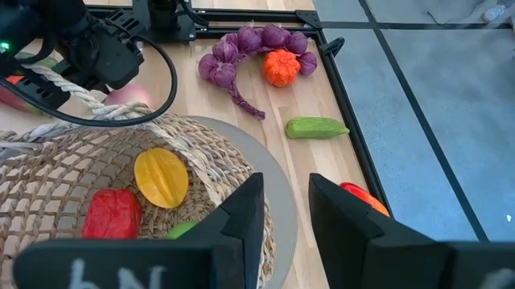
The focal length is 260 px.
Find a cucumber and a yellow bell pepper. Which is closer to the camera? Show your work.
Cucumber: at (304, 128), depth ≈ 51.7 cm
Yellow bell pepper: at (159, 168), depth ≈ 38.3 cm
Depths: 38.3 < 51.7
Closer: yellow bell pepper
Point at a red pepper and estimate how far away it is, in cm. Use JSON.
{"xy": [113, 217], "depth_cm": 34.4}
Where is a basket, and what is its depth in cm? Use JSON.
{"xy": [67, 160], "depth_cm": 38.1}
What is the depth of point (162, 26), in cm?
53.7
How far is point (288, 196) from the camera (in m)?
0.487
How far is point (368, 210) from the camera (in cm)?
7.2
